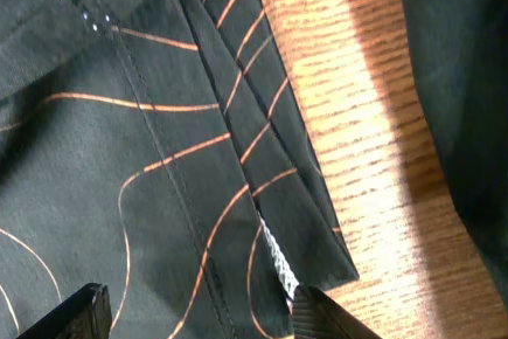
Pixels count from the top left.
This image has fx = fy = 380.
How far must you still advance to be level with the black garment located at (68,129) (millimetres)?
23
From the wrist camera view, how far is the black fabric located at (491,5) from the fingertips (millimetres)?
94
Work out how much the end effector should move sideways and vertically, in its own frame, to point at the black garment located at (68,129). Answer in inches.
1.4 left, then 1.5 up
